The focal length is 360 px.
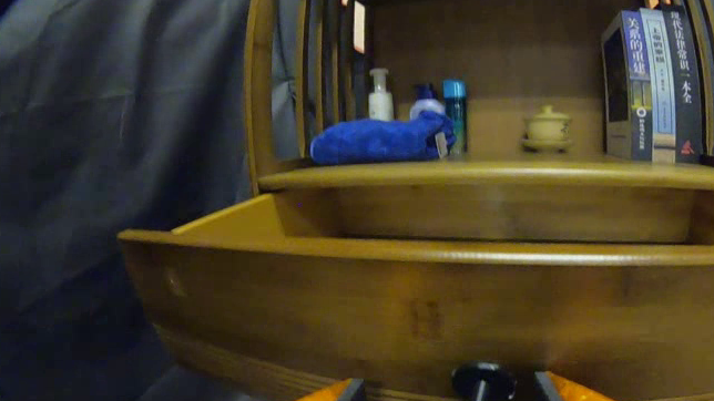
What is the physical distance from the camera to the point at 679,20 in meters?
0.32

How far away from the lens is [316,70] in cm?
62.9

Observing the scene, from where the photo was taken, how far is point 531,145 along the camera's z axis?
23.16 inches

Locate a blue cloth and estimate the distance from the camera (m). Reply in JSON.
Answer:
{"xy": [380, 139], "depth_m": 0.512}

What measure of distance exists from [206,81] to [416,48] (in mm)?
671

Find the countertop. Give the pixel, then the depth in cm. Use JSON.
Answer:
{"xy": [511, 174], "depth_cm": 32.4}

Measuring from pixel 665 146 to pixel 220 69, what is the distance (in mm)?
1182

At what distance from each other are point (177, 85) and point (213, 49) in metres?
0.20

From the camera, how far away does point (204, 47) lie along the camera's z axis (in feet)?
3.24

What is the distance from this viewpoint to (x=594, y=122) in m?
0.58

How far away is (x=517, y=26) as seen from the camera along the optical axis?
611mm

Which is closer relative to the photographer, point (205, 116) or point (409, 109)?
point (409, 109)

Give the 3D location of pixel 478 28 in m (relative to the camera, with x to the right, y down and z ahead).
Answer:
(0.220, -0.418, 0.646)

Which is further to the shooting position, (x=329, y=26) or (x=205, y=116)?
(x=205, y=116)

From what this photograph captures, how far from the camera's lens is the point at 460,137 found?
65.9cm

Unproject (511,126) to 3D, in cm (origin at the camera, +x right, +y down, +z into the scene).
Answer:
(29.5, -17.5, 65.9)

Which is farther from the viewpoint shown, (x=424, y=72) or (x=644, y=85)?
(x=424, y=72)

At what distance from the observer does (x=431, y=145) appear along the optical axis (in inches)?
20.13

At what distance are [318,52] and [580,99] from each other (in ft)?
1.66

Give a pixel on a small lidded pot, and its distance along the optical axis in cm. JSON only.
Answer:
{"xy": [546, 126], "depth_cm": 56.1}

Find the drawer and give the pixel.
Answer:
[511,315]
